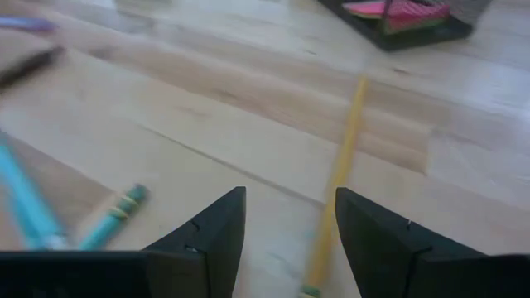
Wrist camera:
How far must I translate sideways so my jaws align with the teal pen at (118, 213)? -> About 0.082m left.
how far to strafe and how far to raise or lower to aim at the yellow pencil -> Jog 0.012m right and 0.033m down.
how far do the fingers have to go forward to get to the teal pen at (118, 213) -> About 0.014m.
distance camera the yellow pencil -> I'd say 0.118m.
